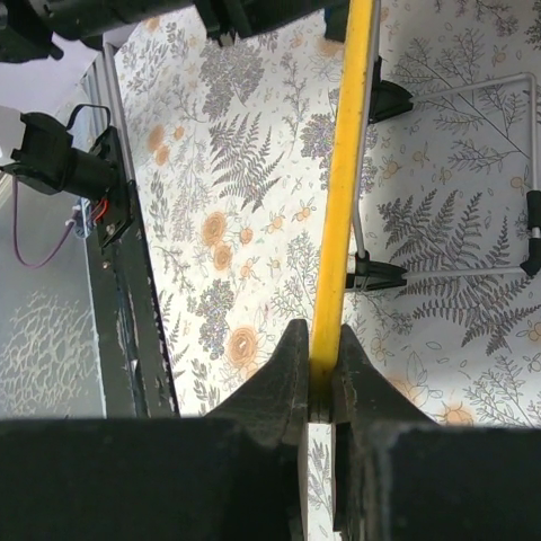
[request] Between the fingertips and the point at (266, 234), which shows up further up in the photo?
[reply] The point at (266, 234) is further up in the photo.
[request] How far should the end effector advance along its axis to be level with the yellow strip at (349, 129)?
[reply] 0.023 m from the fingertips.
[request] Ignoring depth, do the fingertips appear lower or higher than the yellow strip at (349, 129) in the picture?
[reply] The fingertips are lower in the picture.
